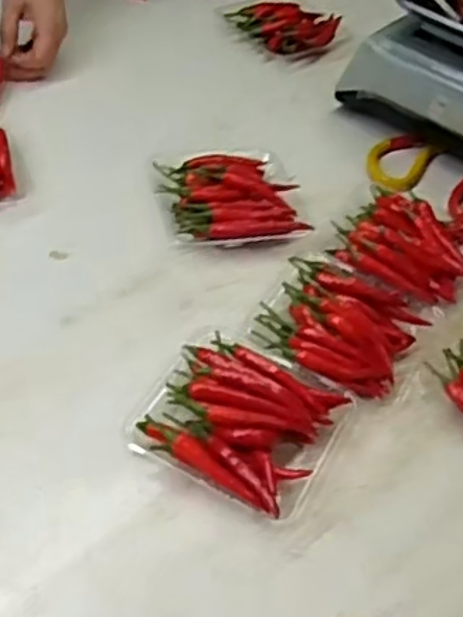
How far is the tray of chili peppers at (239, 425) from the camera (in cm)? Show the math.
Endpoints: (162, 383), (318, 462)
True size ≈ 11.8 cm
Size in pixels = √((318 − 162)² + (462 − 383)²) = 175 px
Focal length ≈ 800 px
Depth = focal length × true size ÷ size in pixels = 800 × 11.8 ÷ 175 = 53.9 cm
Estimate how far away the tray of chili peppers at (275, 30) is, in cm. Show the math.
Endpoints: (223, 14), (331, 45)
True size ≈ 13.5 cm
Size in pixels = √((331 − 223)² + (45 − 14)²) = 112 px
Depth = focal length × true size ÷ size in pixels = 800 × 13.5 ÷ 112 = 96.4 cm
